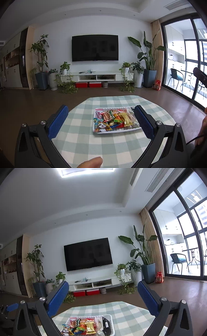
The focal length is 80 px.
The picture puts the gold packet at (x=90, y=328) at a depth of 0.8 feet.
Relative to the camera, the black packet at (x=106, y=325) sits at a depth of 0.9 feet.
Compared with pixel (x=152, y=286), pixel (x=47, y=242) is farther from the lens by 2.0 feet.
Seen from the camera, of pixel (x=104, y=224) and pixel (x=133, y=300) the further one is pixel (x=104, y=224).
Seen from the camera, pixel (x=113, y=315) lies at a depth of 1.3 feet.
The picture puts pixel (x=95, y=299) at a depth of 5.5 feet.
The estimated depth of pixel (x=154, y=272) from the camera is 6.6 feet.
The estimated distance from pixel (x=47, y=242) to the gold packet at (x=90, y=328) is 9.2 feet.
